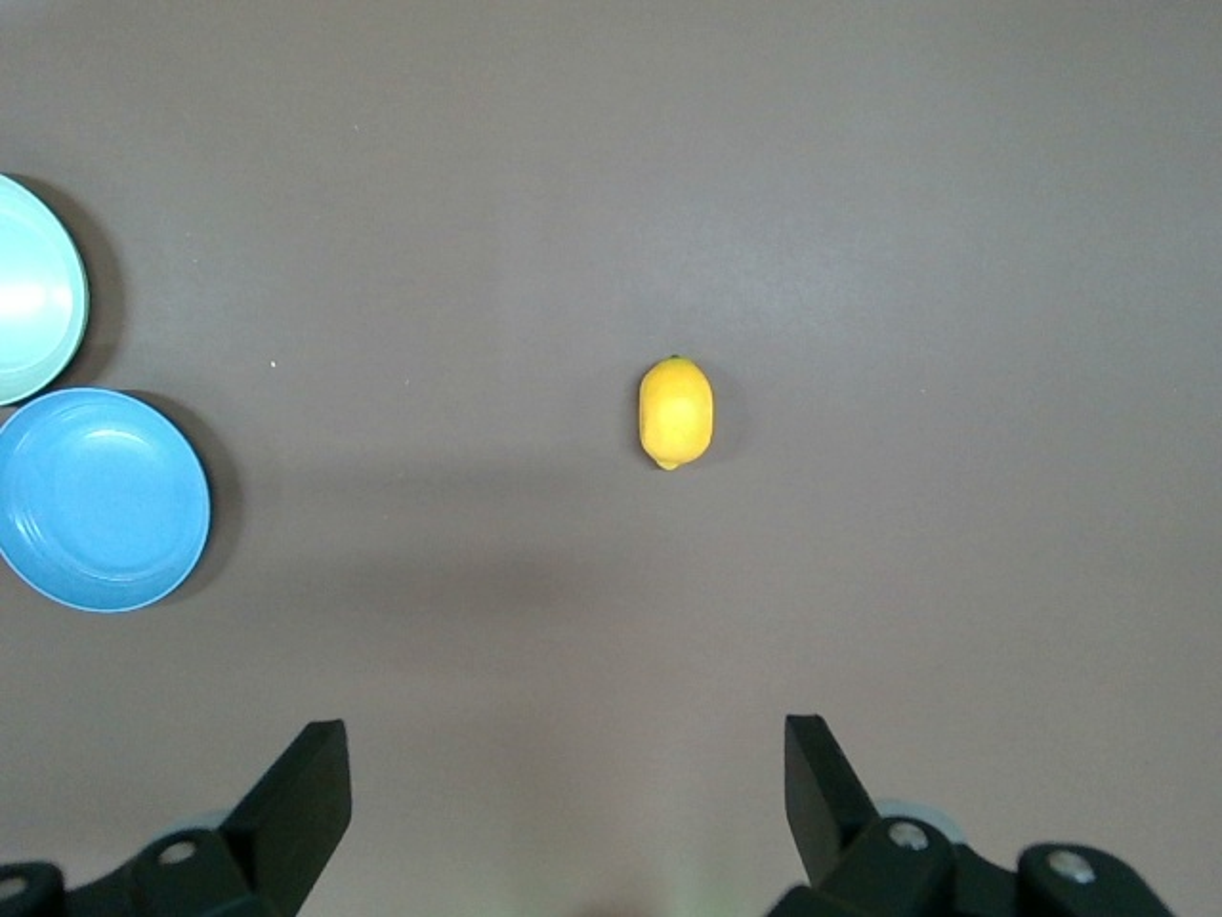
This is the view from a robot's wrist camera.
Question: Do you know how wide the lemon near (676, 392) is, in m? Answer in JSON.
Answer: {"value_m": 0.058}

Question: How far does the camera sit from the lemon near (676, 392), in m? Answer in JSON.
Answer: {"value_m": 0.579}

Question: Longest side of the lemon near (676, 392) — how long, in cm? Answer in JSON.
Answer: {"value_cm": 8.9}

